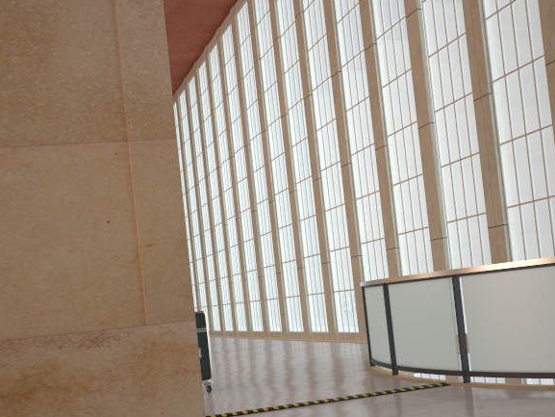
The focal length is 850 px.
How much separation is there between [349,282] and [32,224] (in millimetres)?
24910

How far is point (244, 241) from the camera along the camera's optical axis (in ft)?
157

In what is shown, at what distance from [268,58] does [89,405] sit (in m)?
33.6

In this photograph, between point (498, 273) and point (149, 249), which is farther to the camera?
point (498, 273)

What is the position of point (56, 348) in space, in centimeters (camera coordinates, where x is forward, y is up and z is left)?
(903, -150, 238)

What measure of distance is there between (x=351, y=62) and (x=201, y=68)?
24.2 m

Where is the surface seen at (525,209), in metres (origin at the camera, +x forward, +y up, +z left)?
(21.87, -0.04, -6.32)

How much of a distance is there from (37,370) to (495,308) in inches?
261

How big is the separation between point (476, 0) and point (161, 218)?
1626 centimetres

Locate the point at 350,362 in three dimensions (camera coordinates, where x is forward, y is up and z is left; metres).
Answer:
(19.25, -3.51, -1.67)

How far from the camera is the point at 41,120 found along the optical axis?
9.35 metres

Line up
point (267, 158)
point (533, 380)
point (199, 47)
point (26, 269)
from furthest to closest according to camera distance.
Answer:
point (199, 47) > point (267, 158) > point (533, 380) > point (26, 269)

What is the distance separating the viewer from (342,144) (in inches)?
1291

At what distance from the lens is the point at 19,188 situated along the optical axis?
918 centimetres

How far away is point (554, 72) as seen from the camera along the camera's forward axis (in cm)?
2027

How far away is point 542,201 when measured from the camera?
2115cm

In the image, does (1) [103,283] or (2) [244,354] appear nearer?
(1) [103,283]

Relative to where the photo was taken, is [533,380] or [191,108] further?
[191,108]

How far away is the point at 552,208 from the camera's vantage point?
20.8 m

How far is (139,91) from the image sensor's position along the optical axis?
9689mm

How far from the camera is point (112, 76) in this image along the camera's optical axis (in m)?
9.65

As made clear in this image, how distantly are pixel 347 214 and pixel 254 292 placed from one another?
49.2 feet

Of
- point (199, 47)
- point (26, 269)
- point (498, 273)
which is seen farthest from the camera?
point (199, 47)
